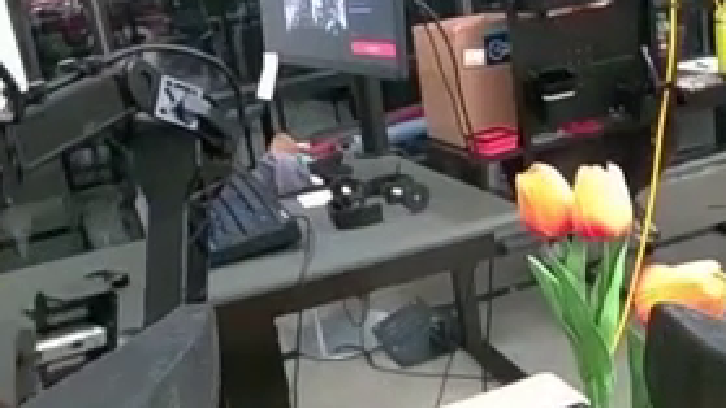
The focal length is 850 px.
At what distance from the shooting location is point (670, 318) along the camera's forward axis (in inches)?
3.94

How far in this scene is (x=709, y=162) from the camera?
4.55 m

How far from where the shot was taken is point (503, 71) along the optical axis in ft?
8.05

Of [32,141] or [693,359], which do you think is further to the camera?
[32,141]

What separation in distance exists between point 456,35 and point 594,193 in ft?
6.65

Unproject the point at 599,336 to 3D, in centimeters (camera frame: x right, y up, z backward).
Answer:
(14.3, -8.0, -50.7)

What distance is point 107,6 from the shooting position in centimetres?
347.9

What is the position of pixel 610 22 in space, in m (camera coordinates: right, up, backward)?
(0.714, 0.526, -2.422)

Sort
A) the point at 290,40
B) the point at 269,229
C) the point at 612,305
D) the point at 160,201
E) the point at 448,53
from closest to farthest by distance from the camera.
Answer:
the point at 612,305 < the point at 160,201 < the point at 269,229 < the point at 290,40 < the point at 448,53

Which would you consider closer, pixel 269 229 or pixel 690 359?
pixel 690 359

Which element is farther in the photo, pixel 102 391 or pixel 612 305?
pixel 612 305

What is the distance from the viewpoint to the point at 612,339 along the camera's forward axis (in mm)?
507

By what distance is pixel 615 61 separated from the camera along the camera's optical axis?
245.5cm

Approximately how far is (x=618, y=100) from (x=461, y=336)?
94.8cm

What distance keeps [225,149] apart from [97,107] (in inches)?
4.60

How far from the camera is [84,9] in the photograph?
3.37m

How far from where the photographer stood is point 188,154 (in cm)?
64.6

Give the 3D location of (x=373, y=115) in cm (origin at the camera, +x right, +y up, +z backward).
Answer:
(1.9, 15.7, -149.2)

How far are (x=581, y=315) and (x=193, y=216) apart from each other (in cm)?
31.1

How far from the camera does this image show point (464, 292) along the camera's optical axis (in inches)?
114.82

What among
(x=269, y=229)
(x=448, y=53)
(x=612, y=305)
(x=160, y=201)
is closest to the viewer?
(x=612, y=305)

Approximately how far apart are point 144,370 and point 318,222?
1.08 m

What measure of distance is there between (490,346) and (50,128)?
2.38 m
